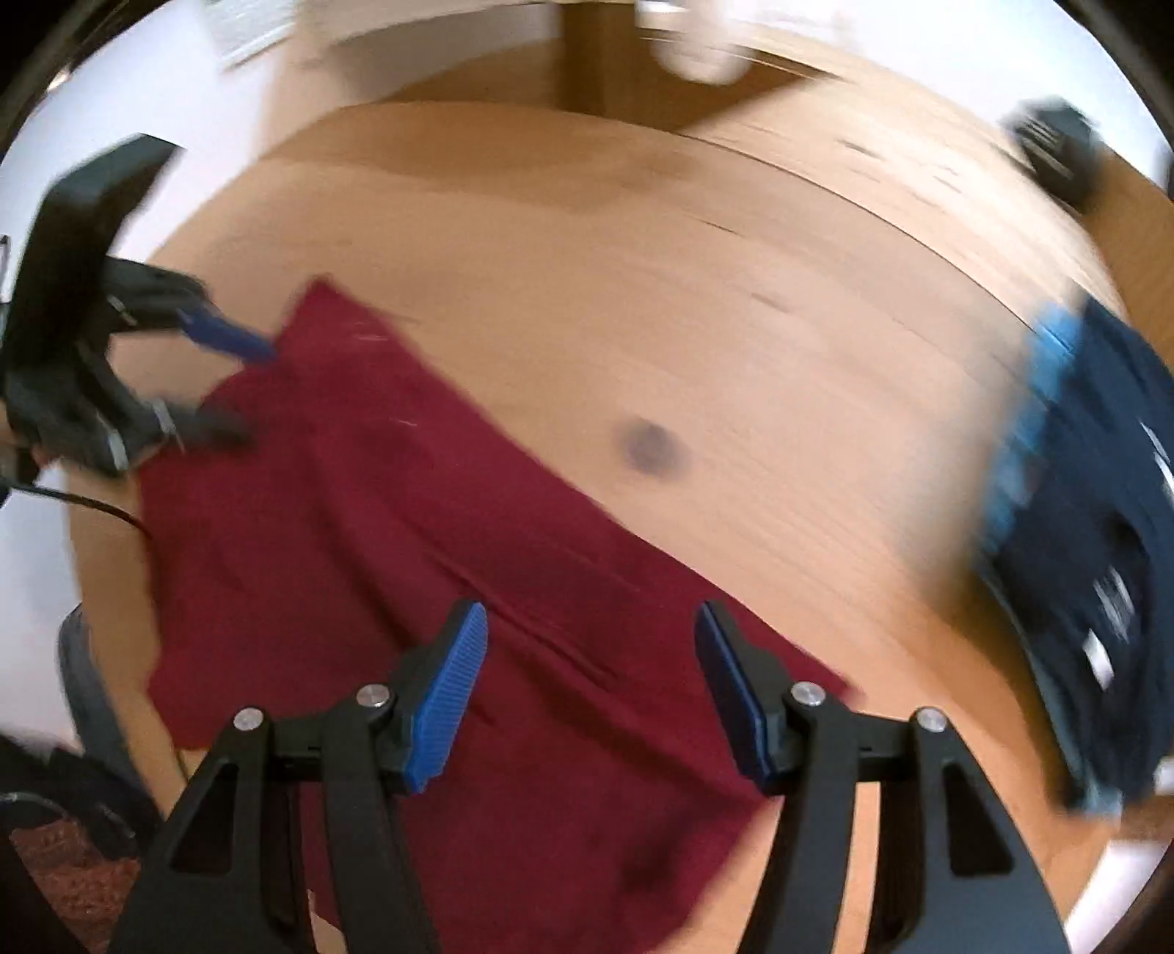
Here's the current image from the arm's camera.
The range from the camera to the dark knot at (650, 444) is 211mm.
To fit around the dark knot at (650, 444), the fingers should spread 34mm.
